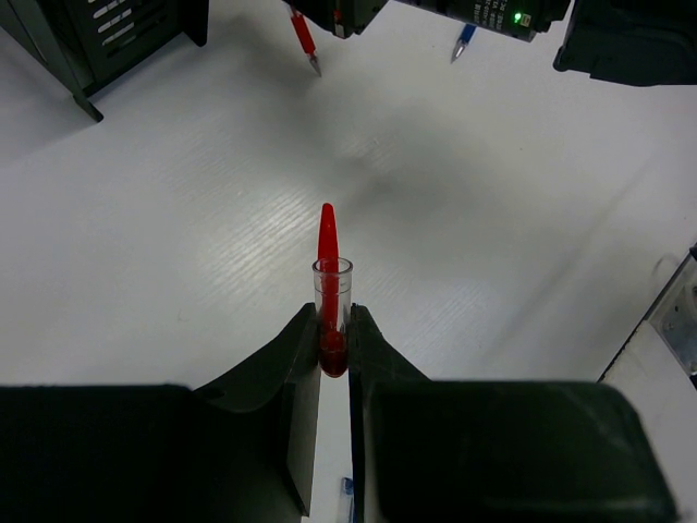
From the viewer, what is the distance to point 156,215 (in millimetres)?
315

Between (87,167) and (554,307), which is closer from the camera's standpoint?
(87,167)

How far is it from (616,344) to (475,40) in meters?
0.356

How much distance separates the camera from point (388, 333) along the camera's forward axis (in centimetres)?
36.7

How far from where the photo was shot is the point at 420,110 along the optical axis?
1.329ft

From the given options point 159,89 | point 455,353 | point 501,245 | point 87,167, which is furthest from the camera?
point 501,245

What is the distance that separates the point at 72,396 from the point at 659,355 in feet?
1.899

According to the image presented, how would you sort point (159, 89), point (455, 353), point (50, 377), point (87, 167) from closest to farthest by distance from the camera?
point (50, 377) < point (87, 167) < point (159, 89) < point (455, 353)

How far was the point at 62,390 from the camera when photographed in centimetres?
3.4

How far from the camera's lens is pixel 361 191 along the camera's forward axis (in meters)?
0.374

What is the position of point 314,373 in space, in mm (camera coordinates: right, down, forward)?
(-11, 31, 117)

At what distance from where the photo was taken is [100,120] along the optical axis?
1.010ft

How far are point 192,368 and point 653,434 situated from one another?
47.8 centimetres

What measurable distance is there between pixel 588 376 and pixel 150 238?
1.423 ft

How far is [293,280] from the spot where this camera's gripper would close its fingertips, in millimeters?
199

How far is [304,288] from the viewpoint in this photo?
13.65 inches

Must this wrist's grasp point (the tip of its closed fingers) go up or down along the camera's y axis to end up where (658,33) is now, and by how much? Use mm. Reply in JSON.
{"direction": "up", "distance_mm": 121}

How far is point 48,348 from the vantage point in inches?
11.12

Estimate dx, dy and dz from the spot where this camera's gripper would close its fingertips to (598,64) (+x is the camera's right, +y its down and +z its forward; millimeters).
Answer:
(131, -118, 65)

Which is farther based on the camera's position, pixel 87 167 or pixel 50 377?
pixel 87 167

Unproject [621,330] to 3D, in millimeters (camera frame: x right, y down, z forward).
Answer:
(293, 75, 461)

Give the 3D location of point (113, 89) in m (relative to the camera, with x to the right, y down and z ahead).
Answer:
(-0.178, -0.128, 0.315)

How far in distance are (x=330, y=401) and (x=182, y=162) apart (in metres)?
0.220

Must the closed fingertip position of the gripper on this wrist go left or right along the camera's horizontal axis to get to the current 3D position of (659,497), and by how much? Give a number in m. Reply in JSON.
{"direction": "right", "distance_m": 0.028}

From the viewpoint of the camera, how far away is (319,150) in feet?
1.199

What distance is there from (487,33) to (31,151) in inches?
16.87

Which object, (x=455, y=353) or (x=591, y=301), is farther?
(x=591, y=301)
